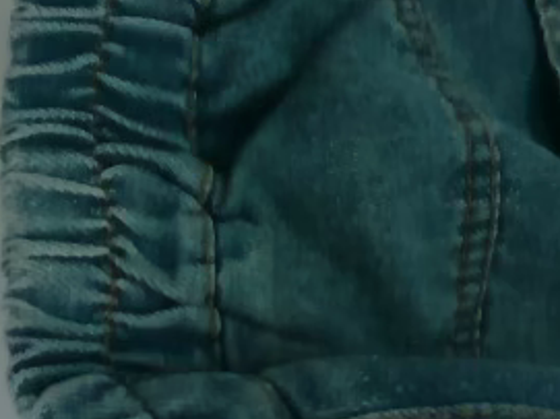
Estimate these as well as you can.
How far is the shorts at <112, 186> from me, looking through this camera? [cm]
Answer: Depth: 22 cm.
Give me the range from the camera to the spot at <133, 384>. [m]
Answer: About 0.22 m.
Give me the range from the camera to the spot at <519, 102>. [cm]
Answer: About 28 cm.
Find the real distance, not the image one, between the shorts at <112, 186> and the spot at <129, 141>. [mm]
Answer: Roughly 9 mm.
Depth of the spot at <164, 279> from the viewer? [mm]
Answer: The depth is 221 mm.
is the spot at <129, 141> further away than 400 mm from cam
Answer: no
